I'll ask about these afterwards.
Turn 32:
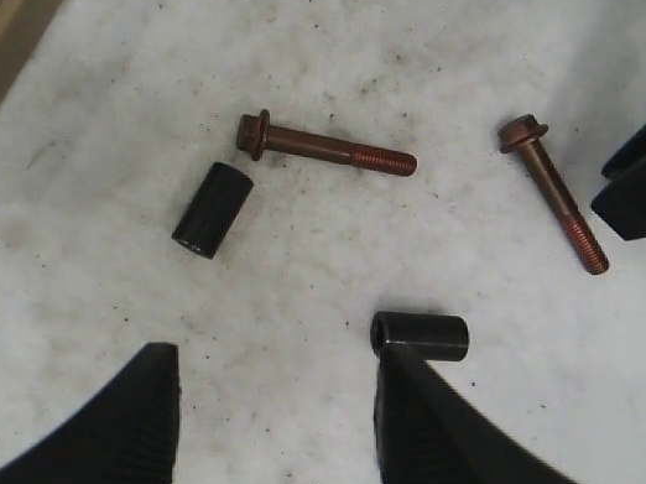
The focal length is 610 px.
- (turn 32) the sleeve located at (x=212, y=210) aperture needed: 1.7 cm
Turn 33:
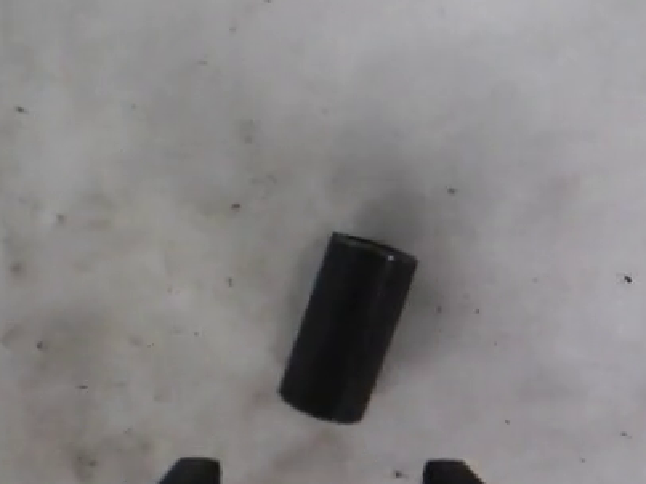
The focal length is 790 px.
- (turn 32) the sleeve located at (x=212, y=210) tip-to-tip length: 3.5 cm
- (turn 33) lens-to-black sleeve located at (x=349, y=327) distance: 14.3 cm
